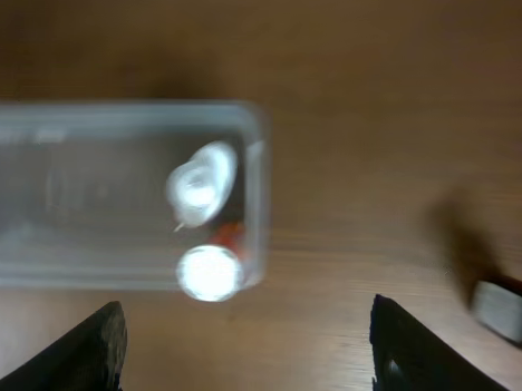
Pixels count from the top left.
Question: How far in the gripper's pointing direction does the container @ <26, 205> lie beyond the fingertips?
a: 0.118 m
b: 0.238 m
Answer: b

Question: Would the gripper have to move left or right to meet the container @ <26, 205>?
a: left
b: right
Answer: a

